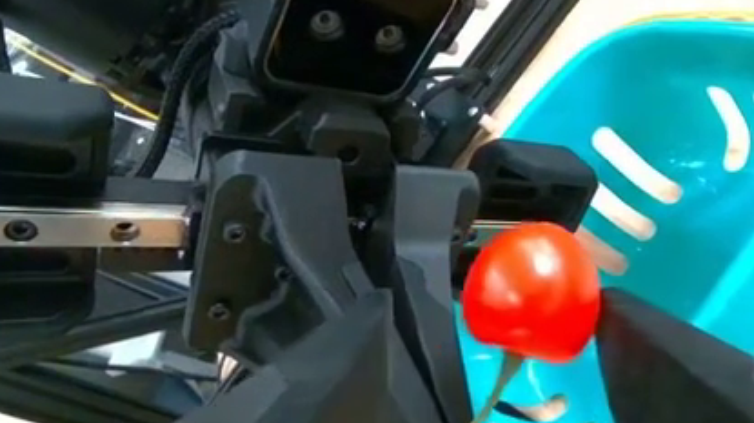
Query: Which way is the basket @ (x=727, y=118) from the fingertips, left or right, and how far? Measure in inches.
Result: My estimate is 5.4 in to the right.
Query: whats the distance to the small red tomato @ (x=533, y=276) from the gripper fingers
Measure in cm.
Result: About 1.3 cm from the small red tomato @ (x=533, y=276).
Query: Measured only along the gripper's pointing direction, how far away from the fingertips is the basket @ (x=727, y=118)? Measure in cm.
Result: 21.4 cm more.
